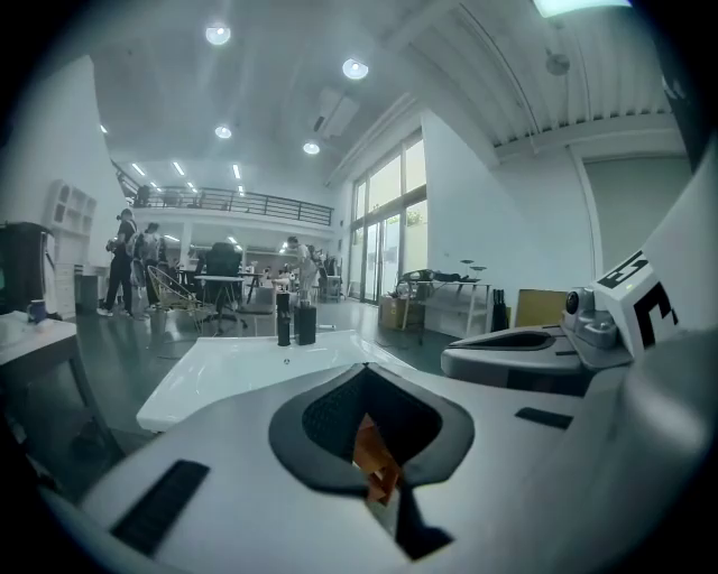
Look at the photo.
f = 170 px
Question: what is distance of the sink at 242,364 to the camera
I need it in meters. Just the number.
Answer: 0.38

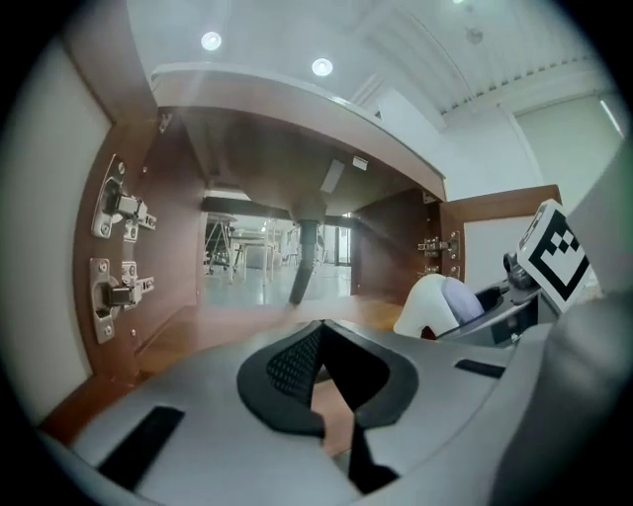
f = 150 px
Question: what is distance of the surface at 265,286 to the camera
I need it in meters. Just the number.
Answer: 1.28

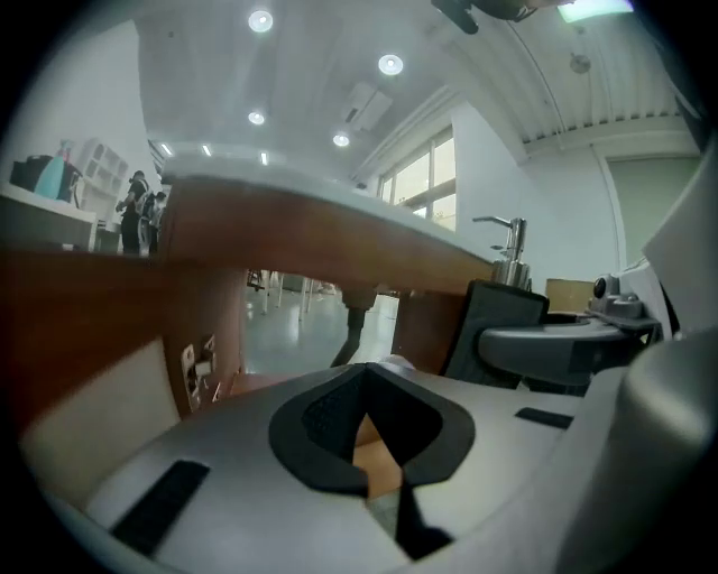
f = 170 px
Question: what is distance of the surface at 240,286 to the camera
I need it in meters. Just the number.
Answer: 0.38

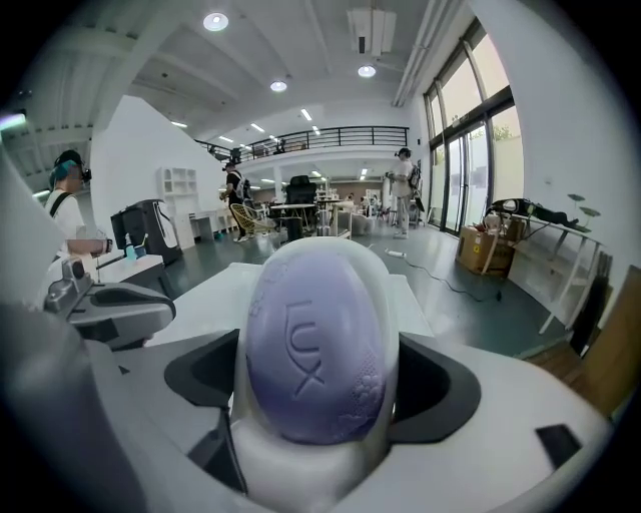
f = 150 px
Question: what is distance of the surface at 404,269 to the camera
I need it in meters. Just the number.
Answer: 1.52

